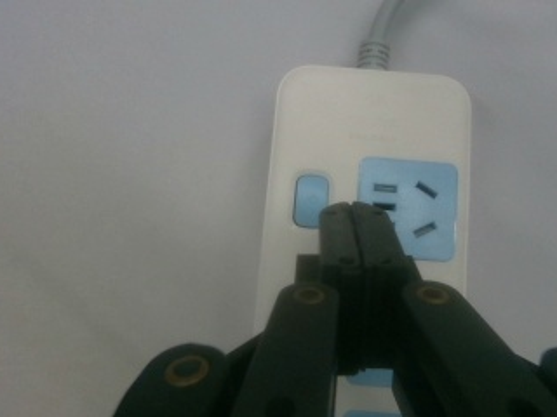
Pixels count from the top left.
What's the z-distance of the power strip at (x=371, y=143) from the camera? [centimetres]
Approximately 13.5 cm
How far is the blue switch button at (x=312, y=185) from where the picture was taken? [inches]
Approximately 5.2 in
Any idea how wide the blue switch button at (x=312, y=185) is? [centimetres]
Approximately 1.1 cm
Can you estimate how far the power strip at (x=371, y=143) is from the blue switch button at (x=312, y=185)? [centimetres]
Approximately 2.6 cm
